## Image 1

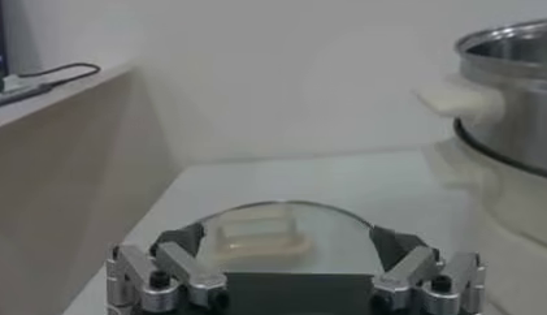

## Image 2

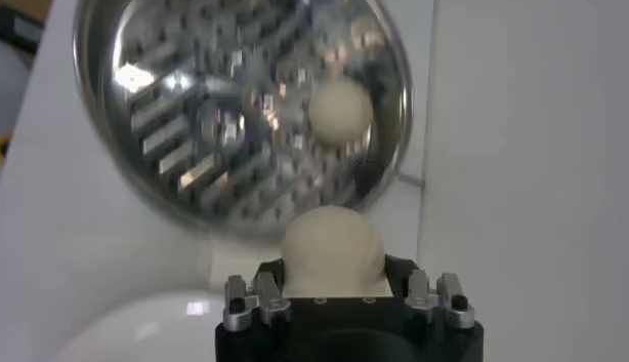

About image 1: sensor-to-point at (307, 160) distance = 0.742 meters
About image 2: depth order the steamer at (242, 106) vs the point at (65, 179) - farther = the point at (65, 179)
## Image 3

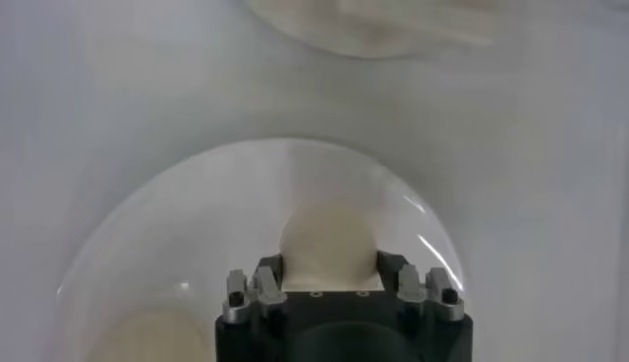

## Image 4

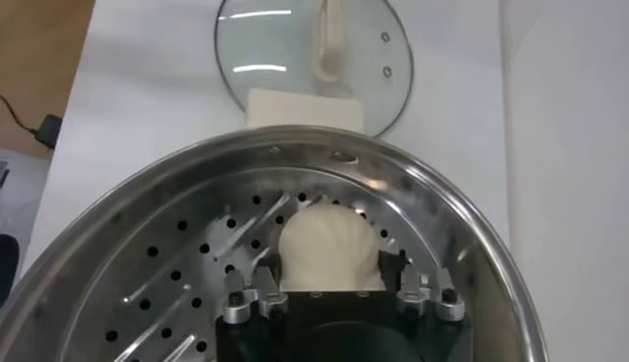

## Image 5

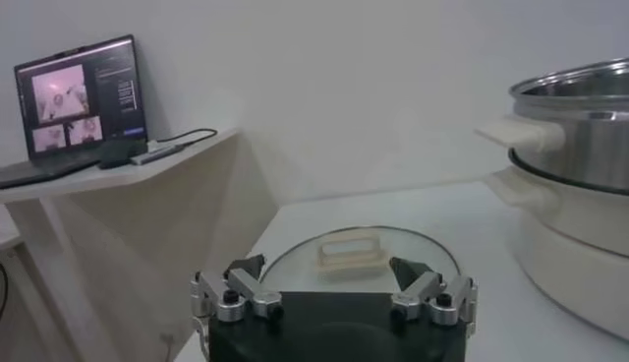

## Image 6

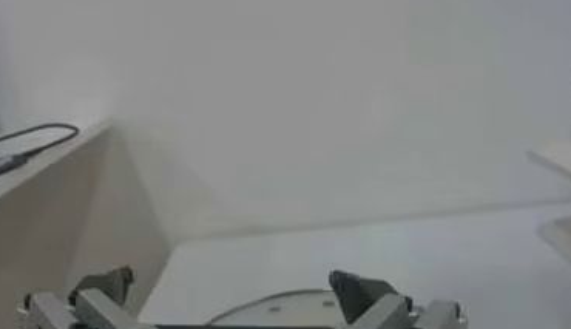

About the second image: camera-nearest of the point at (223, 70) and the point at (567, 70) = the point at (223, 70)
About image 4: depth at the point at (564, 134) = 0.447 meters
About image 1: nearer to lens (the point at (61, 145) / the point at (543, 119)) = the point at (543, 119)
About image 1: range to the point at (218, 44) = 0.727 meters
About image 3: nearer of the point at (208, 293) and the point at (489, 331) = the point at (208, 293)
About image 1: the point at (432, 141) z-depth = 0.722 meters
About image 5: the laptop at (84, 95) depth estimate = 0.783 meters
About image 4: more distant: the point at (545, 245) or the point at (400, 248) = the point at (545, 245)
